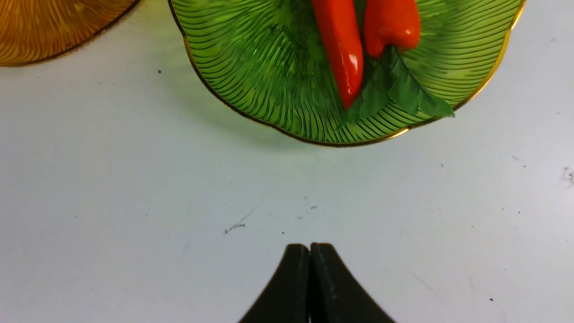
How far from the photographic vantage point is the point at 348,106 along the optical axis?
11.86 inches

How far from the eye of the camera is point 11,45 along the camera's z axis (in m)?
0.316

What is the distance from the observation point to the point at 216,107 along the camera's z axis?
322 mm

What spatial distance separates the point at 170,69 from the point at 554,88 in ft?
0.972

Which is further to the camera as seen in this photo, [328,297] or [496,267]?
[496,267]

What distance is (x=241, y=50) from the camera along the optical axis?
31.2 cm

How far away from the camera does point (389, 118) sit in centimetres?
28.7

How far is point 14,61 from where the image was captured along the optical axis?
1.024 feet

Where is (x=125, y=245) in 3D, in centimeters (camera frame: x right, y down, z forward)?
(-13.3, 6.0, 31.9)

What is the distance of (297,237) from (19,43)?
264 mm

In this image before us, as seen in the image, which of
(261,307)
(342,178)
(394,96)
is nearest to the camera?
(261,307)

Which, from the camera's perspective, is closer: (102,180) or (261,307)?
(261,307)

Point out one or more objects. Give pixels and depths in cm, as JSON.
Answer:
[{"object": "glossy orange-red toy carrots", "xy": [348, 54], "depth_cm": 29.1}]

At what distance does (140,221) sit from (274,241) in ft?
0.350

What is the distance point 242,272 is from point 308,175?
9.1 centimetres

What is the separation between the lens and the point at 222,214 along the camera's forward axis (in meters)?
0.317

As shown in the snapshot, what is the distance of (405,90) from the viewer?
0.898 feet

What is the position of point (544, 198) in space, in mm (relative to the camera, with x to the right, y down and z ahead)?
(186, 22, 305)
